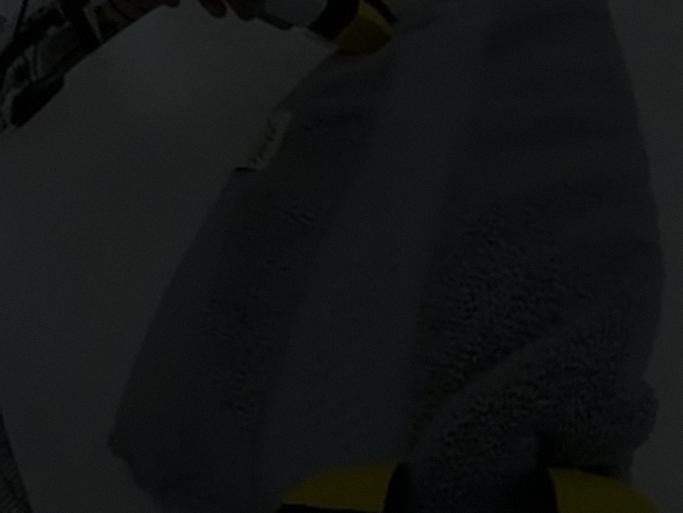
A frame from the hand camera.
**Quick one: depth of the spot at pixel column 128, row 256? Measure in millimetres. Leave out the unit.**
236

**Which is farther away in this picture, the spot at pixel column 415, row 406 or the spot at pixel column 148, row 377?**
spot at pixel column 148, row 377

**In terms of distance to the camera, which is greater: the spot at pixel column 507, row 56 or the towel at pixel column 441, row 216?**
spot at pixel column 507, row 56

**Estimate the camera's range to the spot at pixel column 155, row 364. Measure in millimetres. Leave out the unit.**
157

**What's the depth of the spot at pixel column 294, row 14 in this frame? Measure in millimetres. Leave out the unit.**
227

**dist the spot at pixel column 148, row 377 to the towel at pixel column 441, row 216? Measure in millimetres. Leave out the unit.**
119

